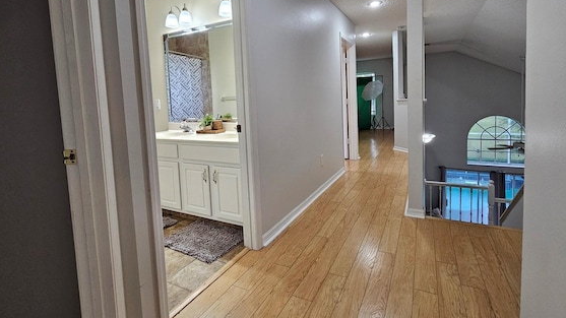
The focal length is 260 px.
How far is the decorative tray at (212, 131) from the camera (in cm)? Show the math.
Edge pixels: (195, 131), (225, 131)
Real size ~ 31.0 cm
Size in pixels = 225 - 195 = 30 px
Distance from the camera = focal length * real size / size in pixels = 260 * 31.0 / 30 = 268.7 cm
